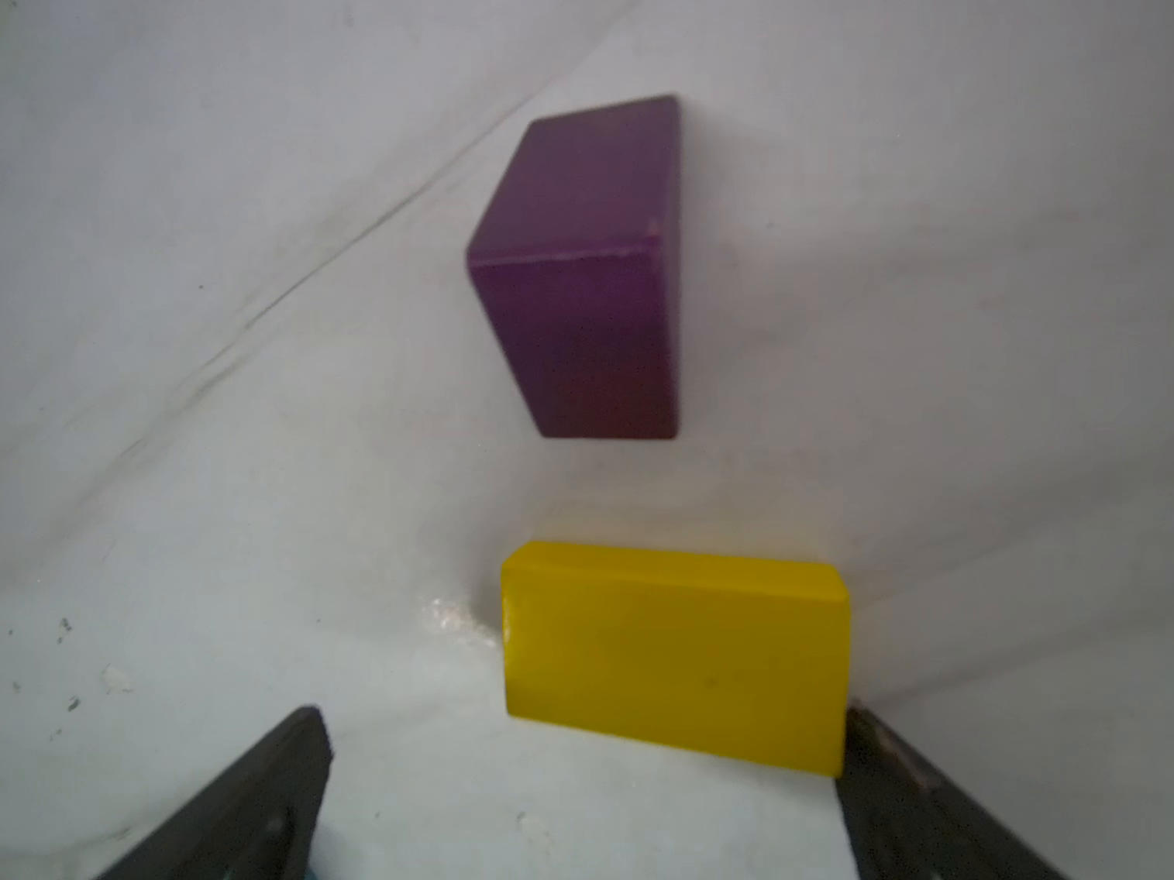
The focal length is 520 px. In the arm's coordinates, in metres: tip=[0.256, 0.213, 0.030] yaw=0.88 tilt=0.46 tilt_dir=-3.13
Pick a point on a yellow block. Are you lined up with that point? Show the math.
Yellow block: at (677, 659)
Spot straight below the gripper: (578, 721)
Error right in the image ≈ 0.018 m
Error up in the image ≈ 0.015 m
Image right, in the arm's axes = (cos(yaw), sin(yaw)) = (cos(0.88), sin(0.88)) = (0.637, 0.771)
Image up, in the arm's axes = (-sin(yaw), cos(yaw)) = (-0.771, 0.637)
Move = error right × image right + error up × image up = 0.018 × (0.637, 0.771) + 0.015 × (-0.771, 0.637) = (0.000, 0.023) m
New position = tip + move = (0.256, 0.213) + (0.000, 0.023) = (0.256, 0.236) m
Distance to move = √(0.000² + 0.023²) = 0.023 m
Lined up (within 0.02 m)? 0.023 ≥ 0.02, so no
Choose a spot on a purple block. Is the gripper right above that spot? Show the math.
Purple block: at (588, 281)
Spot straight below the gripper: (578, 721)
Error right in the image ≈ 0.006 m
Error up in the image ≈ 0.073 m
Image right, in the arm's axes = (cos(yaw), sin(yaw)) = (cos(0.88), sin(0.88)) = (0.637, 0.771)
Image up, in the arm's axes = (-sin(yaw), cos(yaw)) = (-0.771, 0.637)
Move = error right × image right + error up × image up = 0.006 × (0.637, 0.771) + 0.073 × (-0.771, 0.637) = (-0.052, 0.051) m
New position = tip + move = (0.256, 0.213) + (-0.052, 0.051) = (0.204, 0.264) m
Distance to move = √((-0.052)² + 0.051²) = 0.073 m
Lined up (within 0.02 m)? 0.073 ≥ 0.02, so no
